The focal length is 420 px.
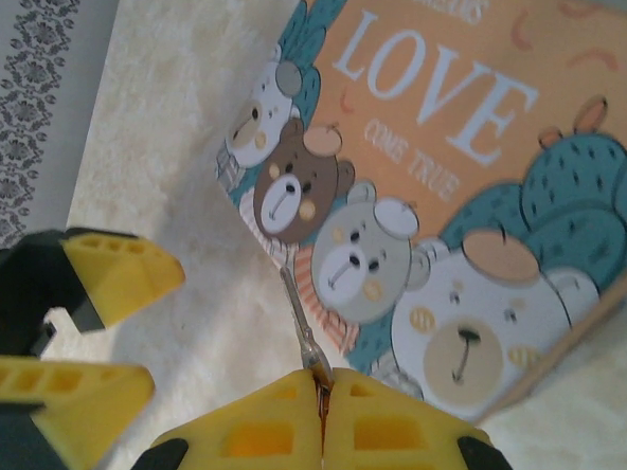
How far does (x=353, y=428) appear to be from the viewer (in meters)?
0.069

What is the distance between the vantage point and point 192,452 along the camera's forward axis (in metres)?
0.060

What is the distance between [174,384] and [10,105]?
20.62 inches

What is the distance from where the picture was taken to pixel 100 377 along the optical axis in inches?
6.04

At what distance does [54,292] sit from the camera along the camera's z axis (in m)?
0.233

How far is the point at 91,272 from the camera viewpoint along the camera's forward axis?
9.06 inches

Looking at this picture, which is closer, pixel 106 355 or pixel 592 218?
pixel 592 218

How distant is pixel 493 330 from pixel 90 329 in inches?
9.00

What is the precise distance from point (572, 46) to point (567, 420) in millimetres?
135

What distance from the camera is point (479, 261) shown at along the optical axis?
0.390ft

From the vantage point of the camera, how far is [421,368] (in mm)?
126

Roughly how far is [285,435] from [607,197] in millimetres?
92

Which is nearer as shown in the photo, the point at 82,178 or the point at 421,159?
the point at 421,159

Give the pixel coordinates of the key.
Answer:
[300, 314]

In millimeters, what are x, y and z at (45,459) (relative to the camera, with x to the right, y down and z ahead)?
(-93, 78, 143)

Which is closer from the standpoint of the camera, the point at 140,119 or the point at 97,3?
the point at 140,119

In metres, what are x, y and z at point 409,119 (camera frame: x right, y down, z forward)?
(0.033, -0.040, 0.143)

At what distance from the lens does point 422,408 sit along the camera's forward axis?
0.239 ft
